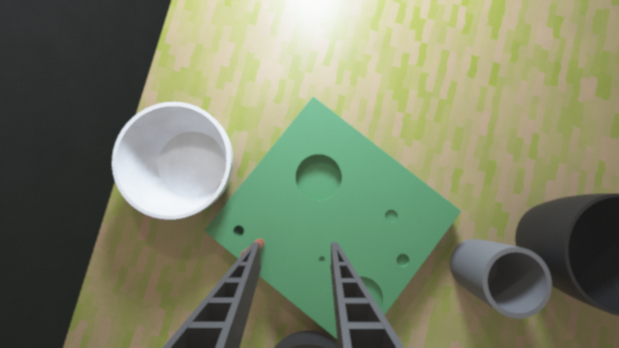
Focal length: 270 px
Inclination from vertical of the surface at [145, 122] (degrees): 9 deg
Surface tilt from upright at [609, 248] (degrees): 13 deg
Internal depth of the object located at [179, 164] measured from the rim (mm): 50 millimeters
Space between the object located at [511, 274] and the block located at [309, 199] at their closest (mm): 31 millimeters
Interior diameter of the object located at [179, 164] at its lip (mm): 115 millimeters
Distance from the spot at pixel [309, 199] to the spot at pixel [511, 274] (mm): 244 millimeters
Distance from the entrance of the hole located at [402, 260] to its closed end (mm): 5 millimeters
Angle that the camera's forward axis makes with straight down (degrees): 4 deg
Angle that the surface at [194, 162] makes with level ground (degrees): 0 deg
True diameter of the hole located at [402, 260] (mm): 15 millimeters
